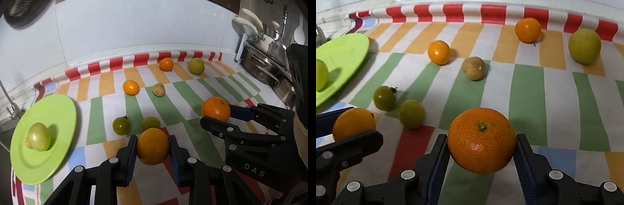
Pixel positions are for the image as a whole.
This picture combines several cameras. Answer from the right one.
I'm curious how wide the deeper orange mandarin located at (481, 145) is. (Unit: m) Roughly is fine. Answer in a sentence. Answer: To grasp the deeper orange mandarin located at (481, 145), the gripper must open about 0.04 metres.
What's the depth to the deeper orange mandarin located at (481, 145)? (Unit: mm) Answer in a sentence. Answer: The distance between the lens and the deeper orange mandarin located at (481, 145) is 96 millimetres.
